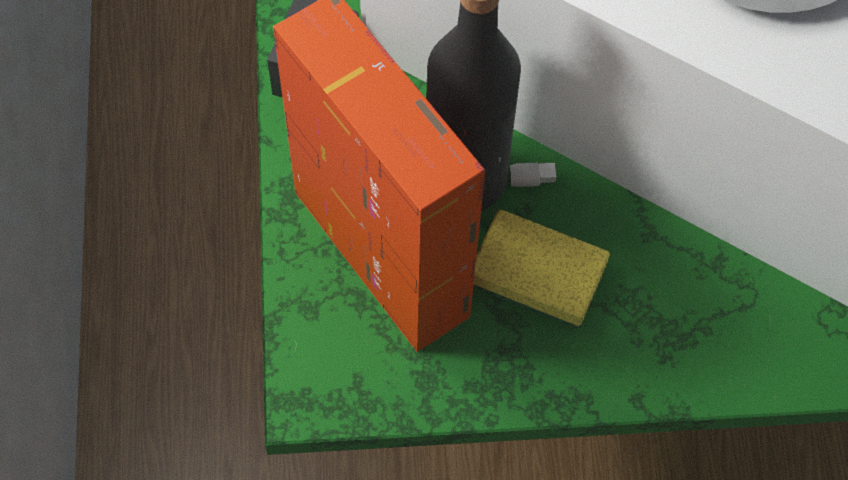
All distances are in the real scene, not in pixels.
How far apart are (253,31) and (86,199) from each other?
1.215ft

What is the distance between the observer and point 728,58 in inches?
47.09

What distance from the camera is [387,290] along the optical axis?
4.264ft

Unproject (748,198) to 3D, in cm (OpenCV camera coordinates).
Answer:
(27.5, -3.5, 130.3)

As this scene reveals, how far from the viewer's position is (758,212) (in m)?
1.31

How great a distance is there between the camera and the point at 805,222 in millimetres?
1284

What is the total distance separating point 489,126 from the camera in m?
1.25

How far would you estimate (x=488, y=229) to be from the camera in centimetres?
138.4

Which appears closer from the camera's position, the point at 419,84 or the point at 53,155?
the point at 419,84

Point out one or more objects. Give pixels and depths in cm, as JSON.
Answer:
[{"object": "sponge", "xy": [539, 268], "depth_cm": 133.7}]

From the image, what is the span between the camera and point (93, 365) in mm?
2115

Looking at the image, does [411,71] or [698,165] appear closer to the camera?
[698,165]

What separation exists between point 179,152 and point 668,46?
47.16 inches

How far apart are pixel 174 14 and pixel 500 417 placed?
1.26 metres

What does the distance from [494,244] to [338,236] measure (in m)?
0.14

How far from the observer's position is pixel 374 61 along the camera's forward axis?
1.14m

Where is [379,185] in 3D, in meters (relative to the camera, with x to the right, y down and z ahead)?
(-0.033, -0.041, 1.143)
